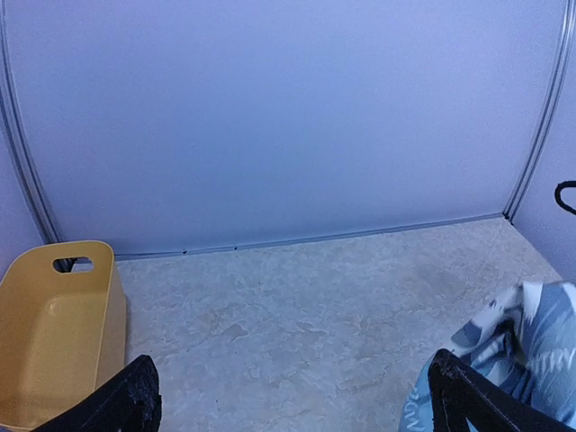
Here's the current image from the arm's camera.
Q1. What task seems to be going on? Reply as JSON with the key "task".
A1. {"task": "handling a cloth item, possibly to put it in the bin"}

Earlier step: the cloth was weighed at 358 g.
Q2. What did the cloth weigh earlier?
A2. The cloth weighed 358 g.

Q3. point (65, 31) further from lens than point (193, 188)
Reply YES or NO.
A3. NO

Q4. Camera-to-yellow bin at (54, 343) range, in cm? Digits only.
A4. 39.9

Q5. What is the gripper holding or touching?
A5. Nothing is held between its open jaws, but some blue and white cloth appears to be against the right one.

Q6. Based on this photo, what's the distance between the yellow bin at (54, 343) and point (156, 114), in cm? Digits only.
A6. 42.2

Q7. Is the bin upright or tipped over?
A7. Upright

